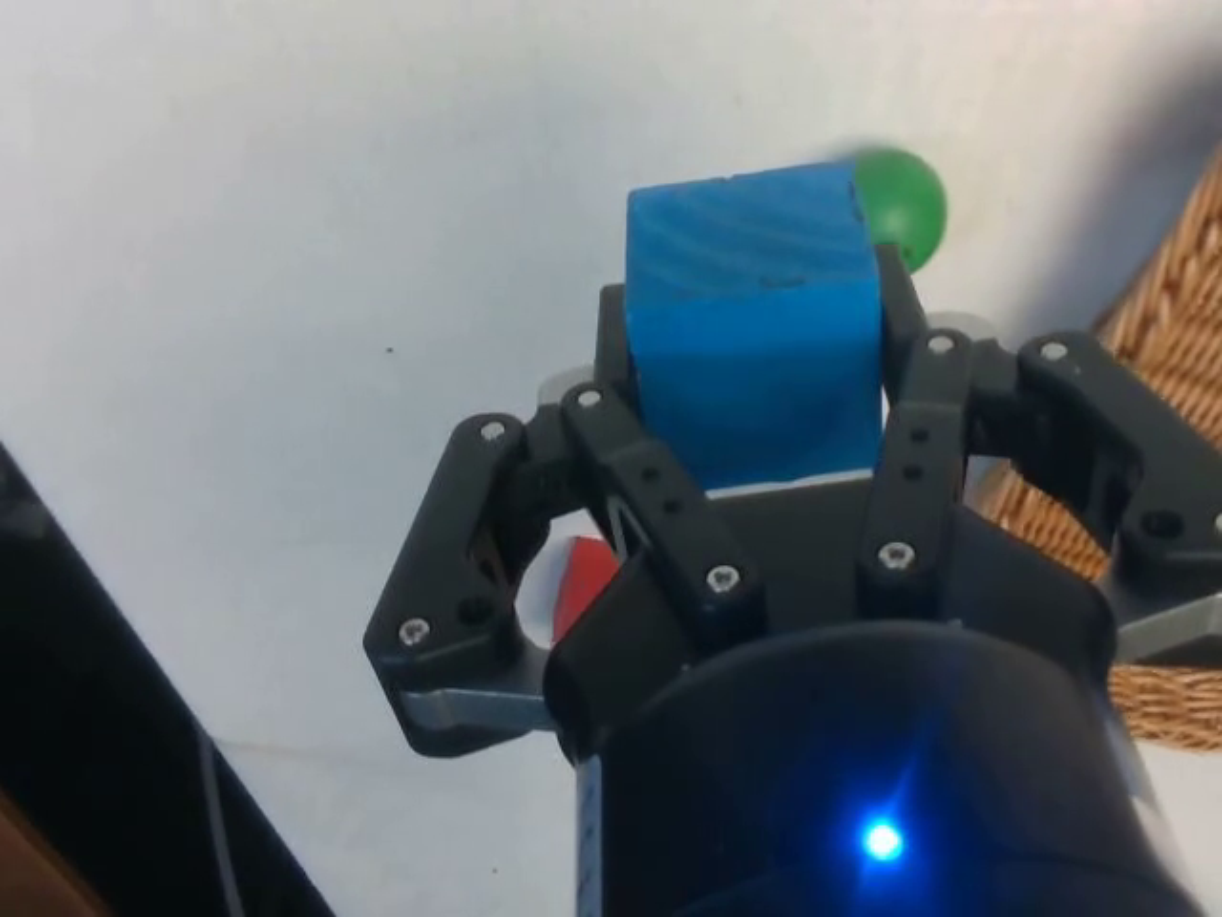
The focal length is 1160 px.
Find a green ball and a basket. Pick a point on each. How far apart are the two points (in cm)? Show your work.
Green ball: pixel (902, 195), depth: about 37.1 cm
Basket: pixel (1165, 325), depth: about 36.9 cm
Gap in the image plane: about 9.2 cm
Depth gap = 37.1 - 36.9 = 0.2 cm
Total distance = sqrt(gap in the image plane^2 + depth gap^2) = sqrt(9.2^2 + 0.2^2) = 9.2 cm
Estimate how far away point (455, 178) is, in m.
0.411
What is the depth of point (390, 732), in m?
0.643
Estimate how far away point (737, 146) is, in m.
0.399
